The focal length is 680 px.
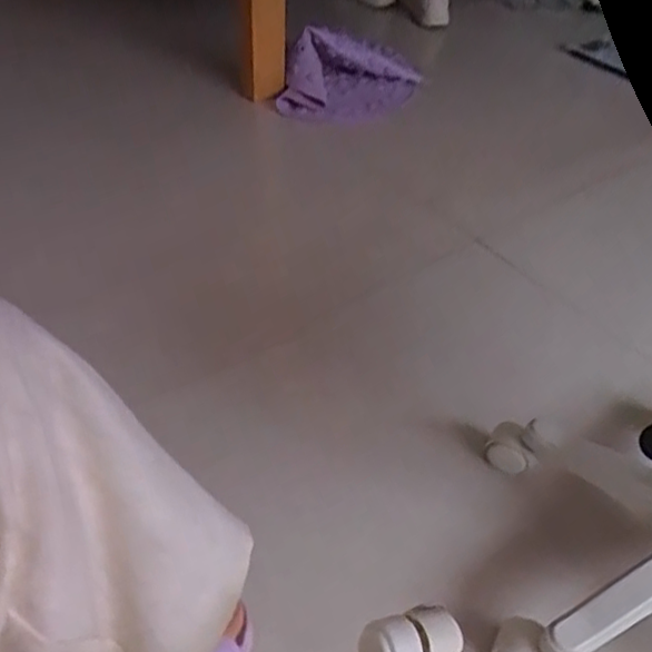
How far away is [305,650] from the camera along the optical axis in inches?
26.44

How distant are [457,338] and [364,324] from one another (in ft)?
0.590

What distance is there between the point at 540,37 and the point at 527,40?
1.44 inches

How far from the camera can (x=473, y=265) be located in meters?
1.252

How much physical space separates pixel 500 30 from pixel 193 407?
1291 mm

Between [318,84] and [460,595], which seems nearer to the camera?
[460,595]

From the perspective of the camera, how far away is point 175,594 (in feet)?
1.357

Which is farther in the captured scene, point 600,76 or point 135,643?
point 600,76

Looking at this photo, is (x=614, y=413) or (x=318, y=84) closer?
(x=614, y=413)

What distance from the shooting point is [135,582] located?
39.9 centimetres

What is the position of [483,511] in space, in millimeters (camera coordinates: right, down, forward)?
(177, 208, 768)

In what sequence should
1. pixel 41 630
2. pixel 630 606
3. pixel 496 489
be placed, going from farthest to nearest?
pixel 496 489
pixel 630 606
pixel 41 630

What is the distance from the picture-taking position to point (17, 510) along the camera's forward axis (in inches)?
12.02

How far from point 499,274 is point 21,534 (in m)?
1.067

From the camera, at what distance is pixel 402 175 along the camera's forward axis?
1459 millimetres

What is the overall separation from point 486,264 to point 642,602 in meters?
0.739

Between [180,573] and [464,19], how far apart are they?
164.9 centimetres

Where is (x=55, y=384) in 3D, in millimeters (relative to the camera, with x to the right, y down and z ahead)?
(-128, 28, 322)

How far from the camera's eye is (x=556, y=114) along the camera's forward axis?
1792mm

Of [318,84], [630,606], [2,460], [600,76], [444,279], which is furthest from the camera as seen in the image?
[600,76]

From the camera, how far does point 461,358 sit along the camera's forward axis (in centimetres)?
127.6

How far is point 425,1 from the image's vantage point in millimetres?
1692

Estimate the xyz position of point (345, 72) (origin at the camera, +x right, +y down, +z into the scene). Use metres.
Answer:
(0.043, -0.560, 1.511)
